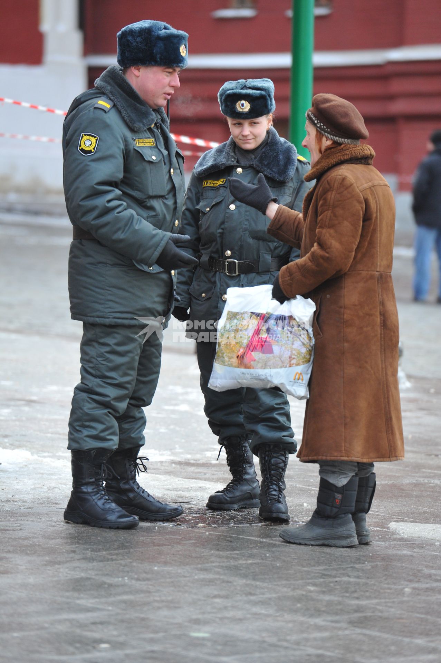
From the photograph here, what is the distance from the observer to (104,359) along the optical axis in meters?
8.73

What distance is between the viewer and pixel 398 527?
915cm

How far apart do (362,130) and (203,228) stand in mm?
1399

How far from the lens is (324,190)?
837 centimetres

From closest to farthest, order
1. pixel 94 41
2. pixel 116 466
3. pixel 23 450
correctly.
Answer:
pixel 116 466, pixel 23 450, pixel 94 41

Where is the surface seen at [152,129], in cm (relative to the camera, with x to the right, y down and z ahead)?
(-28, -84, 910)

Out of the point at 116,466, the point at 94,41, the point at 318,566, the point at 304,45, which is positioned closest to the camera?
the point at 318,566

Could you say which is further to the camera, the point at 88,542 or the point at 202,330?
the point at 202,330

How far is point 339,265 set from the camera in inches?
324

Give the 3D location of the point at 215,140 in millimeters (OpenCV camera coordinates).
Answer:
(-107, -3959, 45531)

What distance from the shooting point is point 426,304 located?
27437 millimetres

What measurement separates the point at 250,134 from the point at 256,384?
137cm

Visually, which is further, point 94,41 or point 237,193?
point 94,41

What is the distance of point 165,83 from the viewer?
8930mm

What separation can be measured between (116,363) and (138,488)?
0.80m

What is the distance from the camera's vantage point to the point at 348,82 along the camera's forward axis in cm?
4341

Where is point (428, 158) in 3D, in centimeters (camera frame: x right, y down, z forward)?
(266, -221, 2812)

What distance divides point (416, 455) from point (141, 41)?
4.31 metres

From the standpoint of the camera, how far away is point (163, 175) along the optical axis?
9039 mm

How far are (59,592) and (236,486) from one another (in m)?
2.96

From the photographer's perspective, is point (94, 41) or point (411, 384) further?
point (94, 41)

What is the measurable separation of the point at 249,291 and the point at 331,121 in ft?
2.58

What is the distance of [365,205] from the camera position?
8273 millimetres
